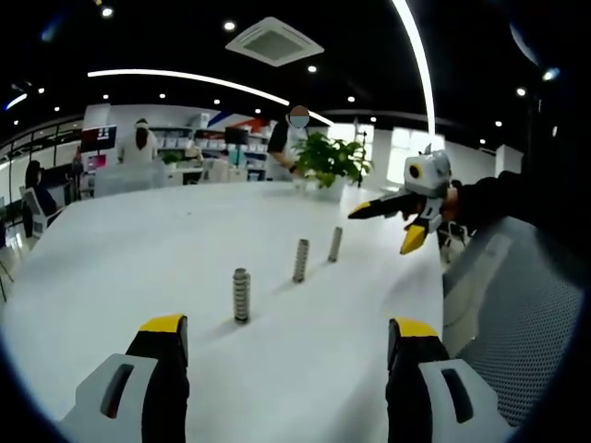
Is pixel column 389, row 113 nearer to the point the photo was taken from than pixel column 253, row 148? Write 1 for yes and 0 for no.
1
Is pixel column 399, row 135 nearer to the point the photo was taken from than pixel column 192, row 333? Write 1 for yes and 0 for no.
0
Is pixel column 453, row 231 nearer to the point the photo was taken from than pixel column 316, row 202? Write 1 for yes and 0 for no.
0
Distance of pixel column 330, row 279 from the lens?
0.27 m
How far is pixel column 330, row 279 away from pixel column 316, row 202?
0.60 m
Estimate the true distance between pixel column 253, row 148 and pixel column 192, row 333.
5.32 m
